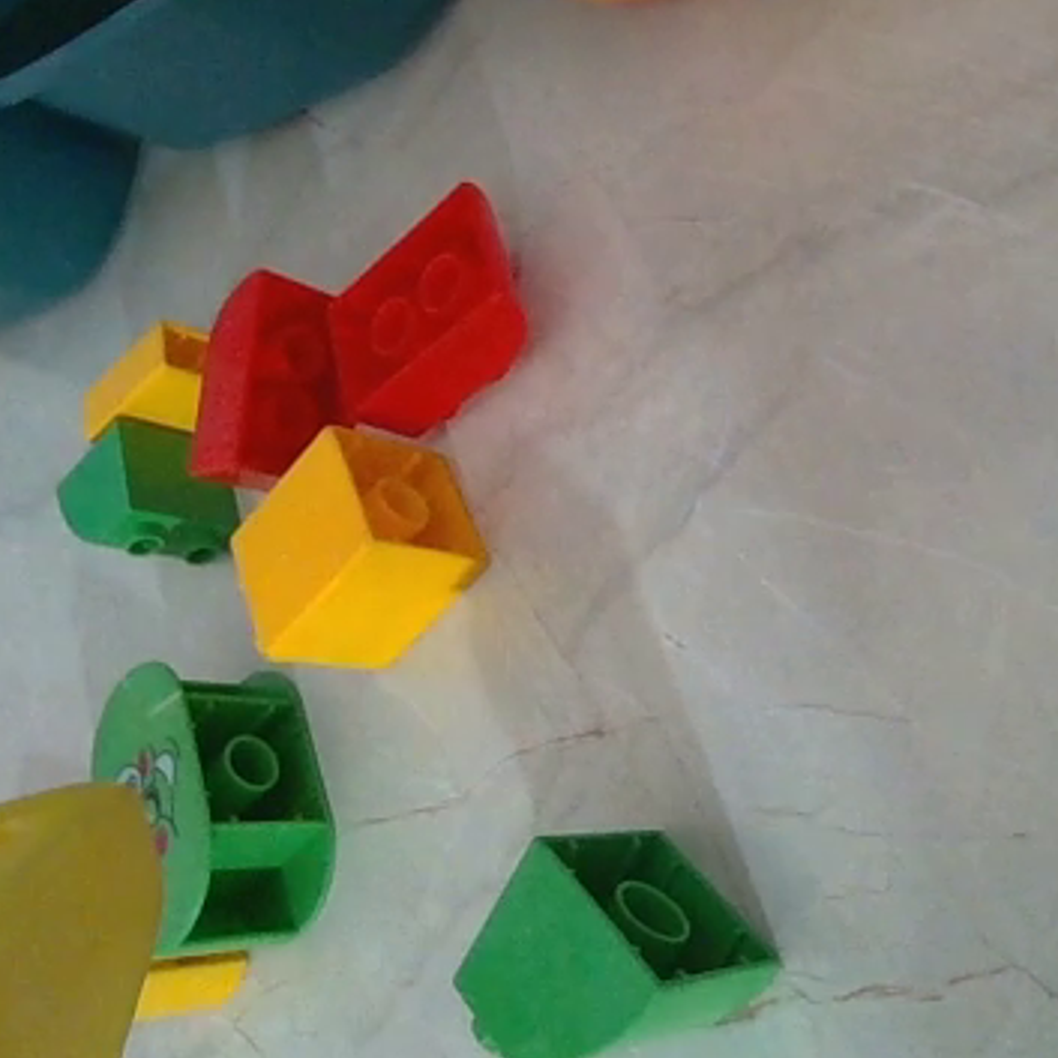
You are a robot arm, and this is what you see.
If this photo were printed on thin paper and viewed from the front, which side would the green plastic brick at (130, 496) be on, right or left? Left
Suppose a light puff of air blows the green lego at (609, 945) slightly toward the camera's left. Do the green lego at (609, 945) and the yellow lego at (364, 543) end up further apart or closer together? Closer together
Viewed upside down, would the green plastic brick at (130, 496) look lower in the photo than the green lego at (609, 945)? Yes
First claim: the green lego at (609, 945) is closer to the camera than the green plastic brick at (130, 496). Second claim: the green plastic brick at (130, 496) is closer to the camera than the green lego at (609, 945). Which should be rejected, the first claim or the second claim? The second claim
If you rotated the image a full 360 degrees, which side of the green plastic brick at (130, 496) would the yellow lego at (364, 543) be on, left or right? Right
